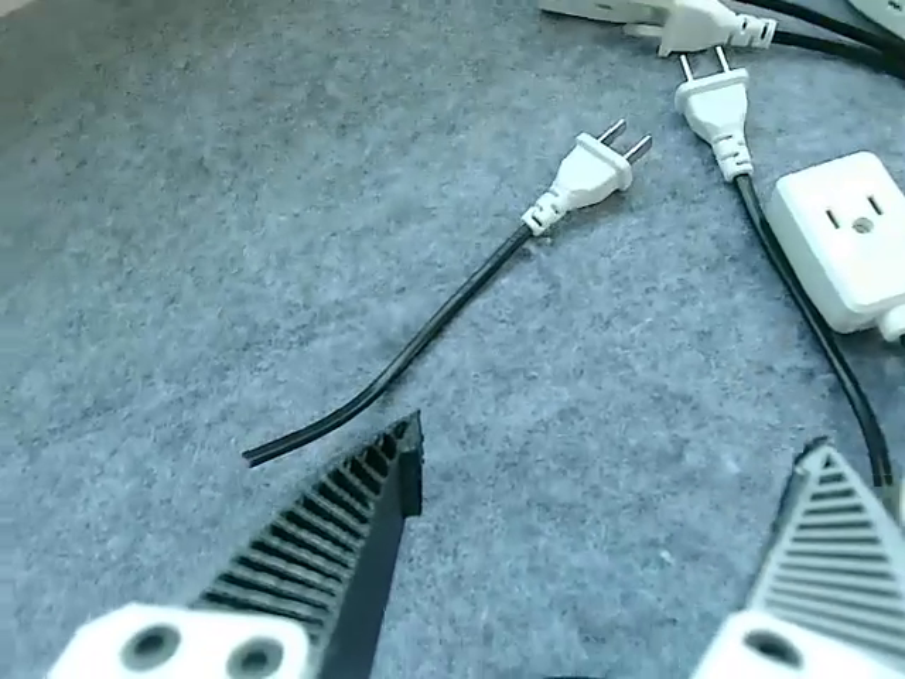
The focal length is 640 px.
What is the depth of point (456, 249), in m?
0.23
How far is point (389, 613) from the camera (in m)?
0.19
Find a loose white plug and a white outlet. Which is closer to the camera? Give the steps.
Loose white plug: pixel (591, 167), depth ≈ 21.8 cm
White outlet: pixel (849, 235), depth ≈ 17.9 cm
Compare the depths: 17.9 < 21.8
Answer: white outlet
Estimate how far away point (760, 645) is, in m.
0.07
